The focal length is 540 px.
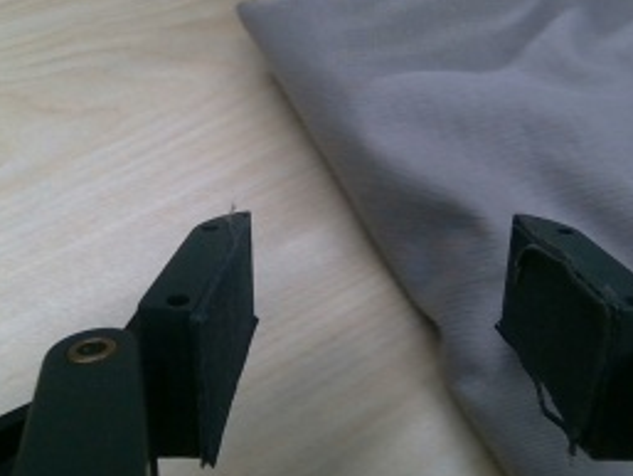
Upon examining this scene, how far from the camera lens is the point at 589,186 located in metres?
0.108

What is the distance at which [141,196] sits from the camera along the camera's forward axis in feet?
0.468

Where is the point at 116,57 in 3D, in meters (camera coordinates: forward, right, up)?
(0.164, -0.061, 0.055)

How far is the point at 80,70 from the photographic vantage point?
0.526ft

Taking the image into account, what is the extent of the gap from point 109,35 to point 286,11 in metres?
0.068

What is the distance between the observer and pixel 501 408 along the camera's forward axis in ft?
0.318

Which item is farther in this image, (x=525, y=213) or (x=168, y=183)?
(x=168, y=183)

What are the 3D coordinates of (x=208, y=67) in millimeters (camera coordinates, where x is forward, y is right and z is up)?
(166, -34, 53)

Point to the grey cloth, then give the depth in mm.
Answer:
(604,117), 122 mm

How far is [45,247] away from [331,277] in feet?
0.233

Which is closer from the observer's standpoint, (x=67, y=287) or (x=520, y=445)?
(x=520, y=445)

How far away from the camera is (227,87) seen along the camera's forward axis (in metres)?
0.163

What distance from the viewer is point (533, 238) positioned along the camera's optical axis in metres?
0.089

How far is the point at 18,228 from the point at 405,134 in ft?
0.321

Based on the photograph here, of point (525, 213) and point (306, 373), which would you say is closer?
point (525, 213)

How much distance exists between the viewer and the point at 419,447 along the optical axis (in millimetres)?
121

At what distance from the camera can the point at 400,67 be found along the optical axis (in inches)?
5.04

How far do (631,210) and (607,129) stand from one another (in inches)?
0.86
